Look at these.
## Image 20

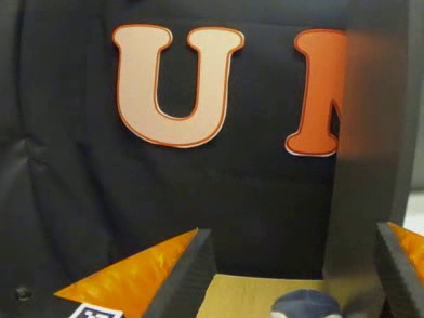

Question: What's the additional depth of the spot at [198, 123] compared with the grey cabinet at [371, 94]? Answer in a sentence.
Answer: The spot at [198, 123] is farther by 37.7 cm.

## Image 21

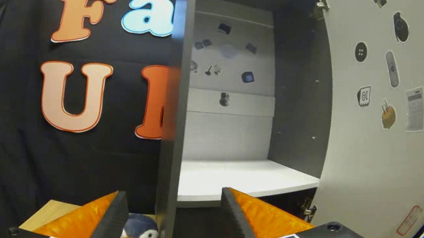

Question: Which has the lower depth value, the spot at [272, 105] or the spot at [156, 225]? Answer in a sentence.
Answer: I'd say the spot at [156, 225].

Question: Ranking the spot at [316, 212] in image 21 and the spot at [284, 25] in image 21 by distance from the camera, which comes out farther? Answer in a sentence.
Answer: It would be the spot at [284, 25] in image 21.

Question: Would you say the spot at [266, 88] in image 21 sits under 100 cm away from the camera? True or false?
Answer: True.

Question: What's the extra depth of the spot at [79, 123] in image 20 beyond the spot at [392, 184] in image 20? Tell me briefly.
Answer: Estimated 57.9 cm.

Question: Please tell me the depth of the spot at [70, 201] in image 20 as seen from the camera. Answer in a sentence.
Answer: The depth is 89.5 cm.

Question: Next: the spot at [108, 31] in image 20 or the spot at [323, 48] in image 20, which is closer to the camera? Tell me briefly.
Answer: Should be the spot at [323, 48] in image 20.

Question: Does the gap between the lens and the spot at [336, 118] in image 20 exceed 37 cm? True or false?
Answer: True.

